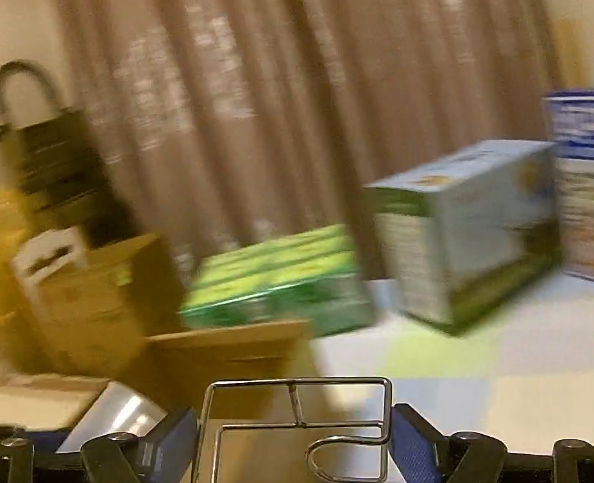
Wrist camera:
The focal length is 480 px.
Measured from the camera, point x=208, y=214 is 194.6cm away.
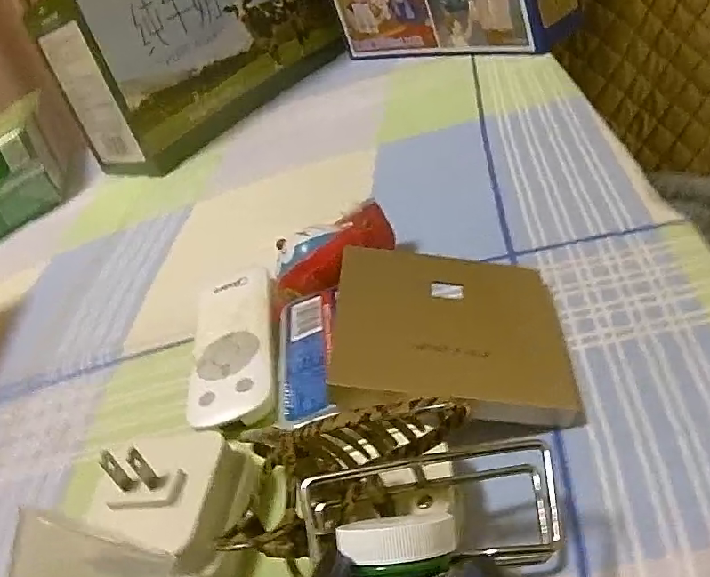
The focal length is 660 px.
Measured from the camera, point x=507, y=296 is 26.9cm away.
